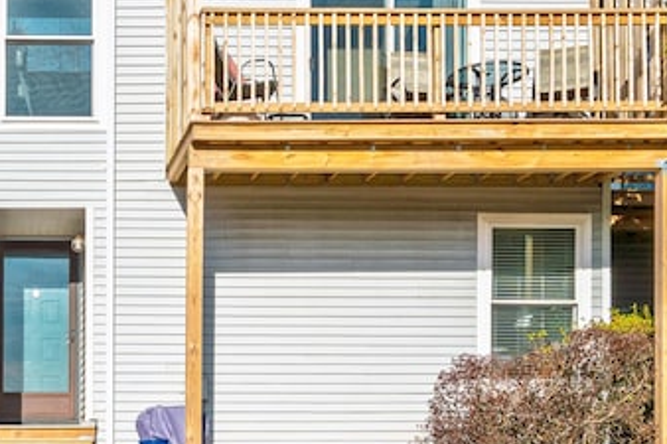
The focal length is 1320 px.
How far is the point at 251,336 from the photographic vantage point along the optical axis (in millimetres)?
12184

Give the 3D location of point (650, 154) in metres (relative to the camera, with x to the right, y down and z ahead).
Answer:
(2.62, -0.55, 10.82)

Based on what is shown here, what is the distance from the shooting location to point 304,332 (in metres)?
12.2

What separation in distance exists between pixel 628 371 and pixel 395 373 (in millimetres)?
2269

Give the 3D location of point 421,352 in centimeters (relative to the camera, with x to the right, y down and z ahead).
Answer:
(81, 120, 1223)

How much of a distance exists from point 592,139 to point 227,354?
12.8ft

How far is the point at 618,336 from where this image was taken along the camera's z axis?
11.0 m

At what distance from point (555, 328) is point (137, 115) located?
436cm

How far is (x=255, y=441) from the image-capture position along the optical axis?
39.7 ft

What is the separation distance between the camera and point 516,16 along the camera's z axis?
11.0m

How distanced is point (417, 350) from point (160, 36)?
12.4ft

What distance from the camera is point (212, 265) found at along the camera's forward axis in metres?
12.2

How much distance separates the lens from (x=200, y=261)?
10702 millimetres

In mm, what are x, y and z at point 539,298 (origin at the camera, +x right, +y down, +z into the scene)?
(1911, 713, 12184)

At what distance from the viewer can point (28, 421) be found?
498 inches

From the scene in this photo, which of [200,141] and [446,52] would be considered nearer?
[200,141]

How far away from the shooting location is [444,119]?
10.9m

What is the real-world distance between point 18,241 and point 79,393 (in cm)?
158

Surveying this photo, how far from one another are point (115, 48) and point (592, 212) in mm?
4715
